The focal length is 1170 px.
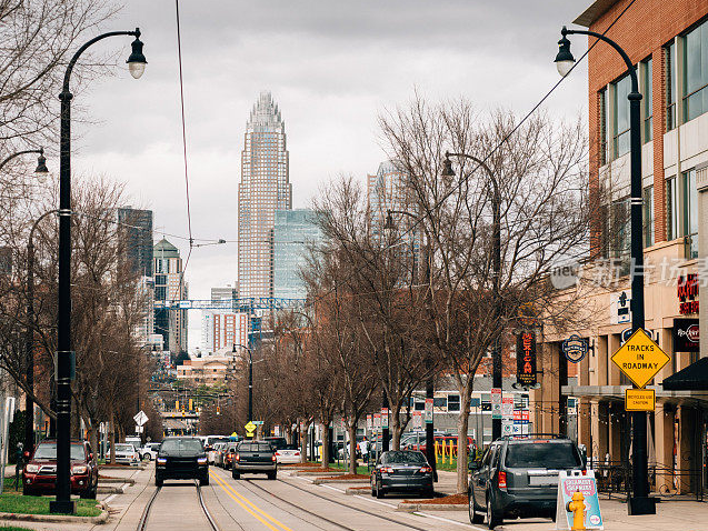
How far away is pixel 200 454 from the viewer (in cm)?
4467

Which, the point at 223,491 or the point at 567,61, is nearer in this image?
the point at 567,61

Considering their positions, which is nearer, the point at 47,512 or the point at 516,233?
the point at 47,512

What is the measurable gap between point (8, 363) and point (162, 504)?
1039cm

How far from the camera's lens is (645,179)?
39905 millimetres

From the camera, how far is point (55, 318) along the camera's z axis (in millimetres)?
40195

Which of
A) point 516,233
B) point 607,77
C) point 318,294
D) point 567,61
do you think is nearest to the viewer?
point 567,61

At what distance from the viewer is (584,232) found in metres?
30.4

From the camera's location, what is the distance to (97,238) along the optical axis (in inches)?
1650

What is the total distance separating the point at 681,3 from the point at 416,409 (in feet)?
59.2

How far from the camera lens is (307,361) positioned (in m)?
61.5

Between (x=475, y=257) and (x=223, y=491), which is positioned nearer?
(x=475, y=257)

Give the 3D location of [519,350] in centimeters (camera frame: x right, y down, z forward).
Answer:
(598, 307, 4218)

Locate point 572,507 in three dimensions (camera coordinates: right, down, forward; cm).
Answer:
(386, 426, 2056)

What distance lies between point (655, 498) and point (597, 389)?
1076 centimetres

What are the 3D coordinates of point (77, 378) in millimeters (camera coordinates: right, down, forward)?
(-10181, 4151, 42964)

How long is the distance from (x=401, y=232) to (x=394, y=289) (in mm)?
2730

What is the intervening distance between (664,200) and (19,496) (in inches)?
859

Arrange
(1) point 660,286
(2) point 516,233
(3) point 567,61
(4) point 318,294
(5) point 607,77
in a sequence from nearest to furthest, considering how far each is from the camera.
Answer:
(3) point 567,61 → (2) point 516,233 → (1) point 660,286 → (5) point 607,77 → (4) point 318,294

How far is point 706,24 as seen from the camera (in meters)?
35.6

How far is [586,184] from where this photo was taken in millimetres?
30958

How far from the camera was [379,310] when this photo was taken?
3990cm

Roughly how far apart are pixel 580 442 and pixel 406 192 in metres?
16.8
